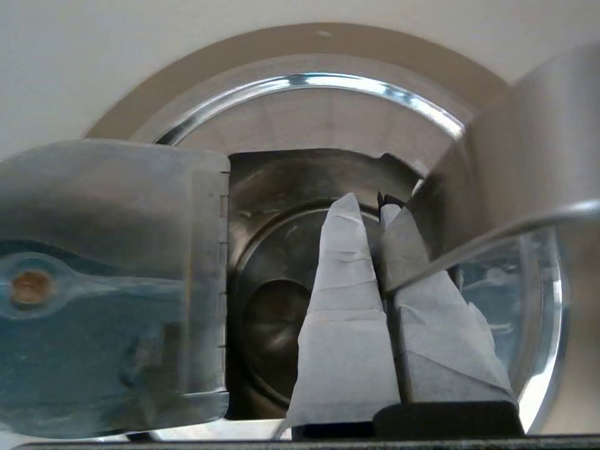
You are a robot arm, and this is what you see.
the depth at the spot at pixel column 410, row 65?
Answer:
21.8 centimeters.
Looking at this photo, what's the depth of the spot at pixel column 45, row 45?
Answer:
25.0 centimeters.
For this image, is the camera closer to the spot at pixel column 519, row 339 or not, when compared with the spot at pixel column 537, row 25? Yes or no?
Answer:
Yes.
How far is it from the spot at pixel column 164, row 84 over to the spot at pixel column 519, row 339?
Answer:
23.0 centimeters.
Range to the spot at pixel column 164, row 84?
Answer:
22.6 centimeters.
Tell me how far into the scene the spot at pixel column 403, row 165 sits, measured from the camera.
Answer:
20.0 centimeters.
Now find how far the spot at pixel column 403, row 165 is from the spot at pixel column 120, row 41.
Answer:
18.0 centimeters.
